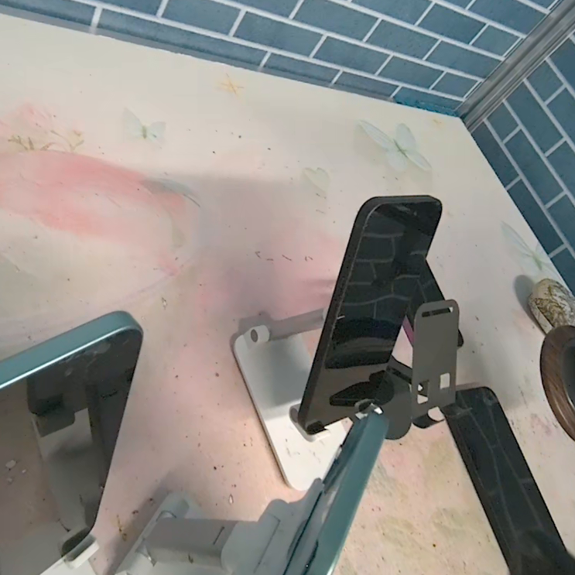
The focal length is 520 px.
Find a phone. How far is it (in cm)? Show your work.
Pixel: (381, 277)
Opposite edges: (340, 419), (409, 196)
Size in the image = sqrt((409 - 340)^2 + (419 - 196)^2) = 233 px
Physical size: about 15.0 cm
Depth = focal length * physical size / size in the image = 520 * 15.0 / 233 = 33.5 cm
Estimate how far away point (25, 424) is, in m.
0.152
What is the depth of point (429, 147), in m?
0.745
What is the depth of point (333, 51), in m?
0.692
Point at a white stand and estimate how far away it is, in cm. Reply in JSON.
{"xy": [273, 357], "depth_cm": 40.2}
